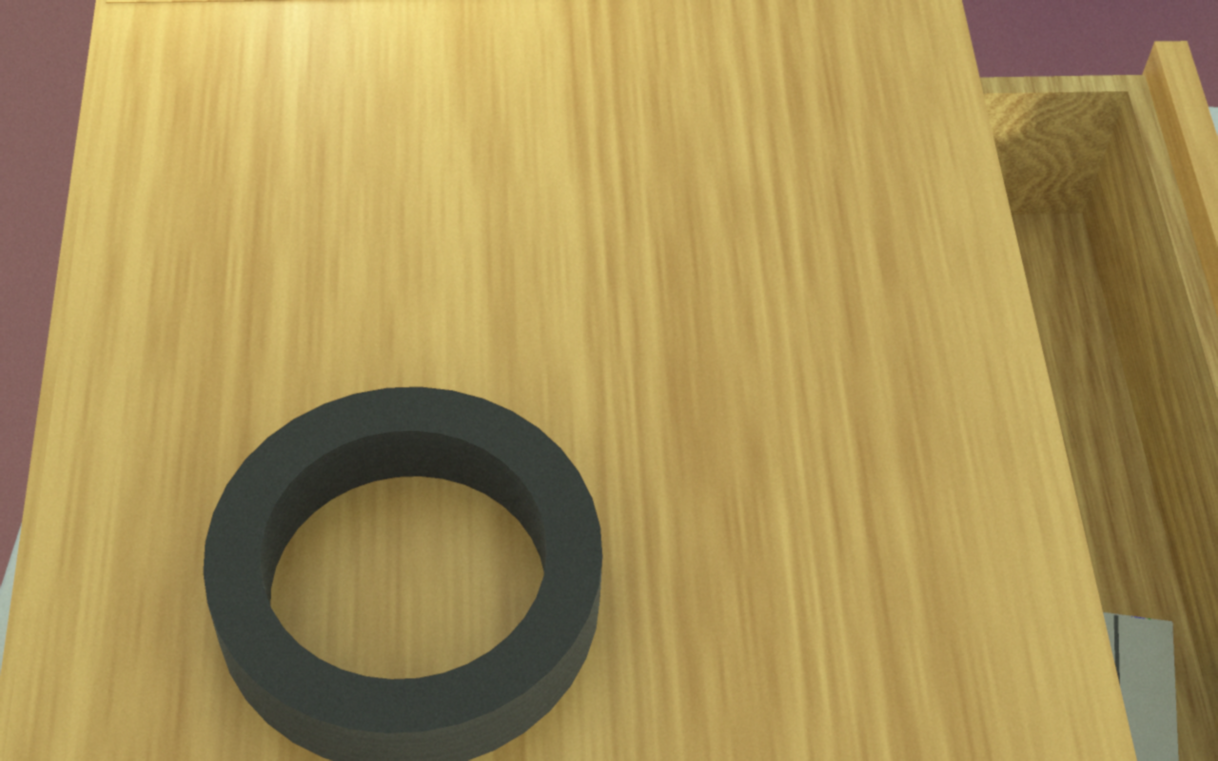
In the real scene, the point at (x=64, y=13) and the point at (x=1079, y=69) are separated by 1162 mm, point to point.
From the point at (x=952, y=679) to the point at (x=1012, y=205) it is 279 mm.
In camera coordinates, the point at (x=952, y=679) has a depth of 513 mm.
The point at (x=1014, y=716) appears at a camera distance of 508 mm.
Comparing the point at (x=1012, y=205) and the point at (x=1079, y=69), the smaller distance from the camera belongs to the point at (x=1012, y=205).
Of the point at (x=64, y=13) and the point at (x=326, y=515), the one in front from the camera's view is the point at (x=326, y=515).
